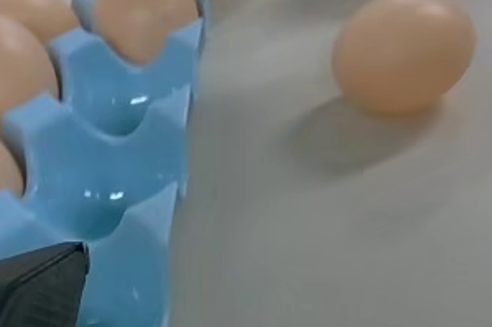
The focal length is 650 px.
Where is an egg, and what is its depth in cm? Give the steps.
Pixel: (402, 51)
Opposite edges: (354, 103), (449, 0)
Span in pixels = √((449 - 354)² + (103 - 0)²) = 140 px
Real span ≈ 4.5 cm
Distance = focal length × real span / span in pixels = 650 × 4.5 / 140 = 20.9 cm
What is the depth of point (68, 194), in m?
0.20
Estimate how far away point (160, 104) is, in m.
0.21
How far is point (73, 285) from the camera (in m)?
0.10
